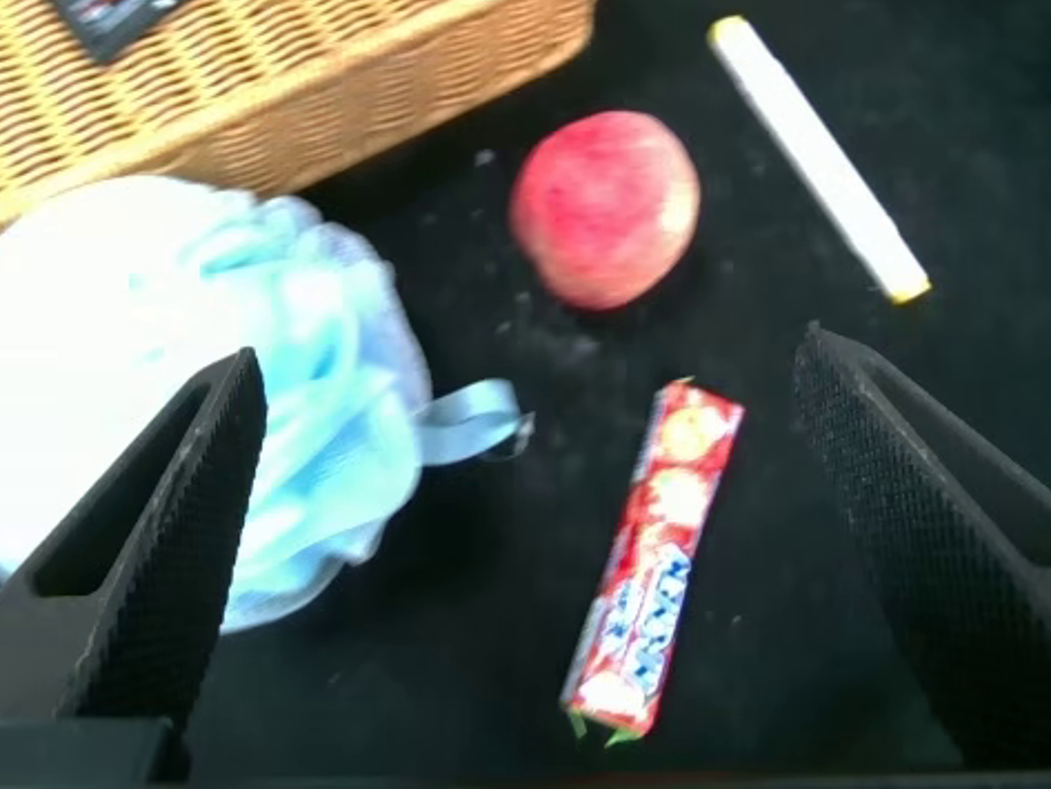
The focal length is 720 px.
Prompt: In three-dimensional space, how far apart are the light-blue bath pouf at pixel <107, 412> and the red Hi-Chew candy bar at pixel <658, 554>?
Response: 187 mm

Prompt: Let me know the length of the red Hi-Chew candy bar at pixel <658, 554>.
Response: 127 mm

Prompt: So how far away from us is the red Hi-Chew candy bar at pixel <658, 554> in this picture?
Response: 260 mm

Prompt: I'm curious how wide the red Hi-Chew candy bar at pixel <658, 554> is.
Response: 29 mm

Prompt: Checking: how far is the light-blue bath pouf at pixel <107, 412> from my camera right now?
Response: 178 mm

